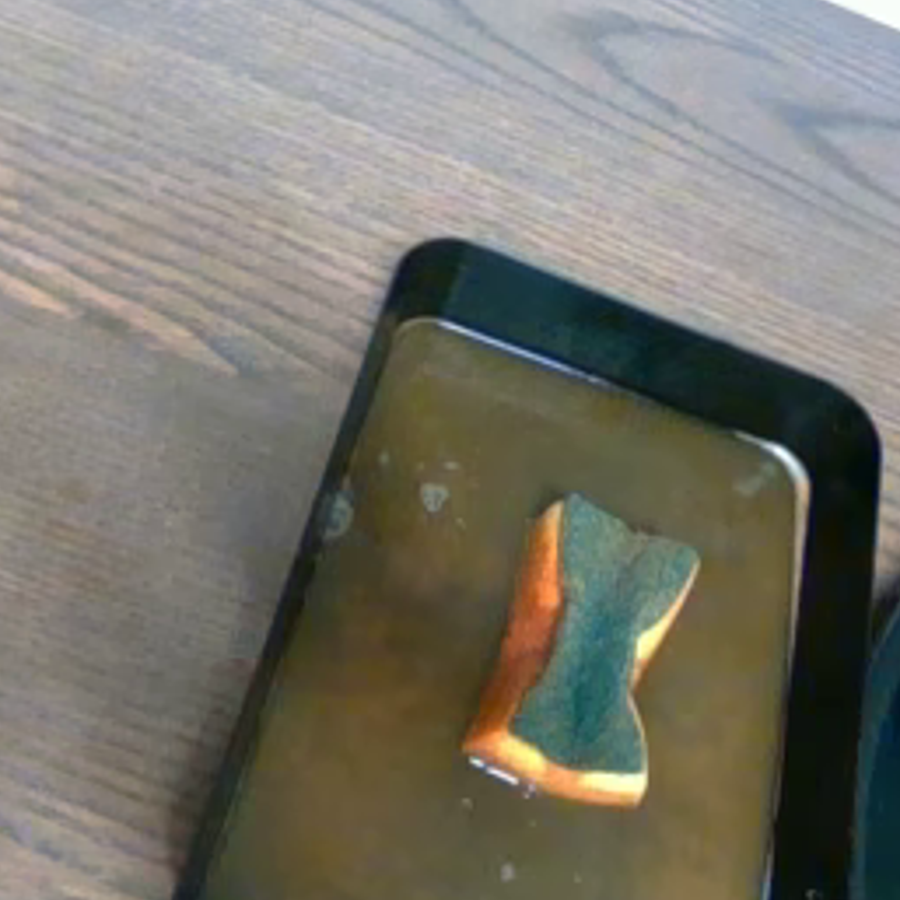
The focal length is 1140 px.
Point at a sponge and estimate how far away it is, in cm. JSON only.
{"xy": [583, 653], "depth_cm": 35.6}
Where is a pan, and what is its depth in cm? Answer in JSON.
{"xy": [369, 877], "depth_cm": 33.9}
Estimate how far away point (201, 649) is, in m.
0.361
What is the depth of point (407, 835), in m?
0.347
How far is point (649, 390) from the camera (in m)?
0.433
